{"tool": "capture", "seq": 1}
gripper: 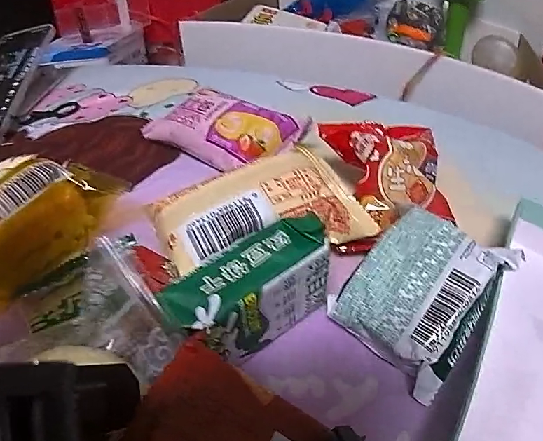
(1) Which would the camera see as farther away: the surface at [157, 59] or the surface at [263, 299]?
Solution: surface at [157, 59]
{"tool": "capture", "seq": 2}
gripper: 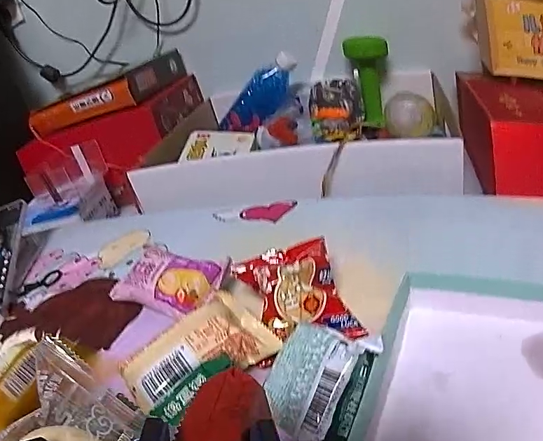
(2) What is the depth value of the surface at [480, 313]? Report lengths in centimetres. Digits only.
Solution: 26.2
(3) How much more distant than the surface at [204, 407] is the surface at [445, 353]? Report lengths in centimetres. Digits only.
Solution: 12.6
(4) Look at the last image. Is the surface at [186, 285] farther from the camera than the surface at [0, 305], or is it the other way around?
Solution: surface at [0, 305]
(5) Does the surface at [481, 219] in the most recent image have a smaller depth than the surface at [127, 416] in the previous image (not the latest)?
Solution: no
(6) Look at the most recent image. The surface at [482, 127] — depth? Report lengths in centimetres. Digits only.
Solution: 48.2
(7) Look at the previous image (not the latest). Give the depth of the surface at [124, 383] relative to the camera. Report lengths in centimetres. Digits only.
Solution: 9.9
